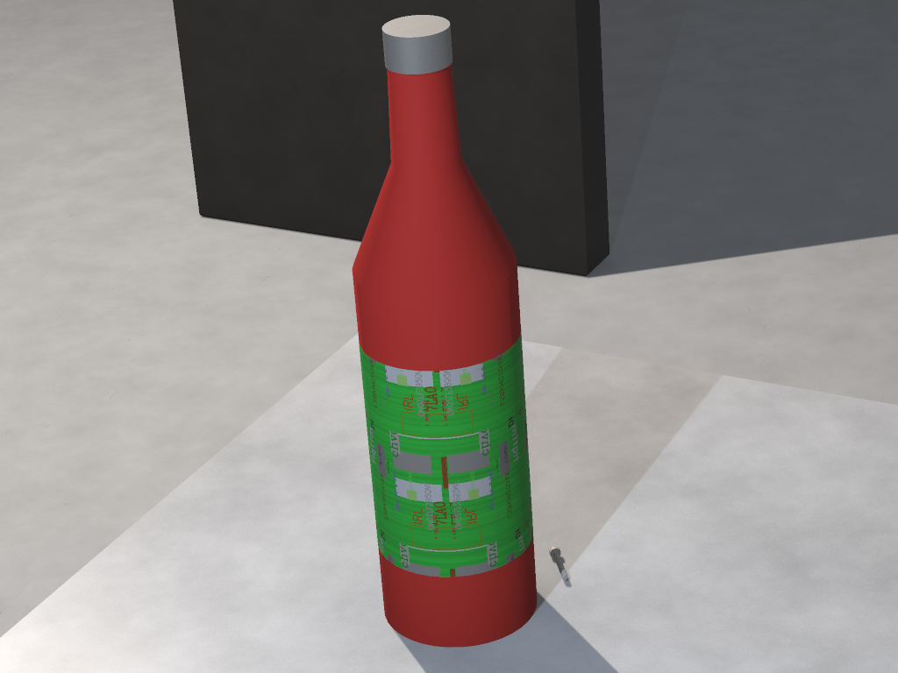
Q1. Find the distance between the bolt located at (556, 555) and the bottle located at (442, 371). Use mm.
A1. 169

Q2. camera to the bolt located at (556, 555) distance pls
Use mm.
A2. 1191

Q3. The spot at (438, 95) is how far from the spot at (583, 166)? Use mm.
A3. 1822

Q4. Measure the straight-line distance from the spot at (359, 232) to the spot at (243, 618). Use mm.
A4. 1899

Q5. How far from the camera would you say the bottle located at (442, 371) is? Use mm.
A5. 1063

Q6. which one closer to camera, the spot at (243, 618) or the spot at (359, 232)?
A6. spot at (243, 618)

